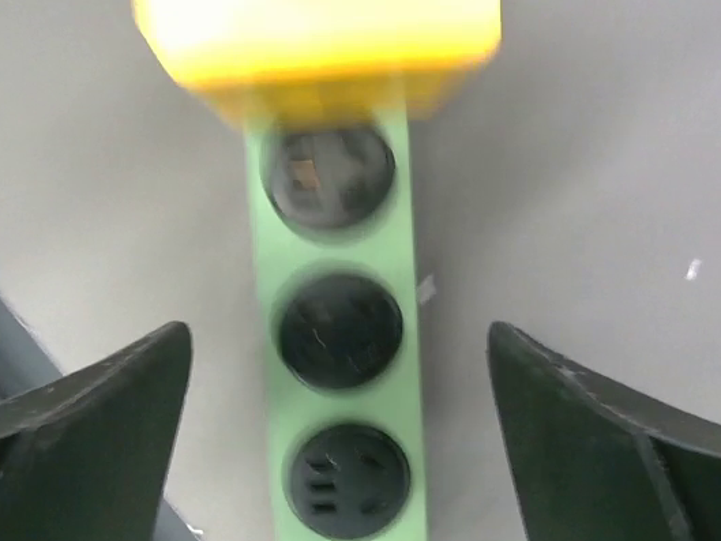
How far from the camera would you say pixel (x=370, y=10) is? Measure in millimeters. 87 millimeters.
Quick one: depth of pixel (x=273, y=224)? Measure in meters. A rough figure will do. 0.15 meters.
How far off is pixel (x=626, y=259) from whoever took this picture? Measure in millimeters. 183 millimeters.
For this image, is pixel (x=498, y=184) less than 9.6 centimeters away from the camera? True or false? False.
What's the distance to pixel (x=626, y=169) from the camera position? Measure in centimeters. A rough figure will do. 18 centimeters.
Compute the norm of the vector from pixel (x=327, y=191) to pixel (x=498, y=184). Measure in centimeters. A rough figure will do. 7 centimeters.
